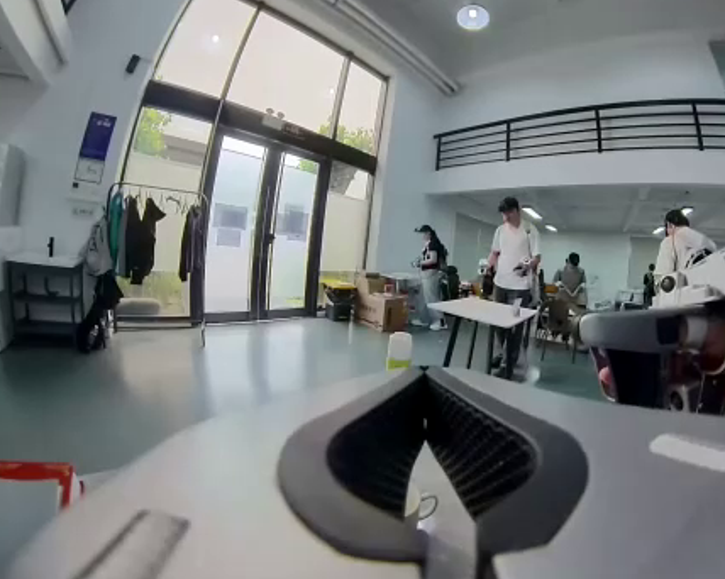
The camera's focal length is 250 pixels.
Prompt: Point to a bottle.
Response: x=398, y=351

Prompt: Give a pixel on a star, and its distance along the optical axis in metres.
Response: I can't find the star in this picture.

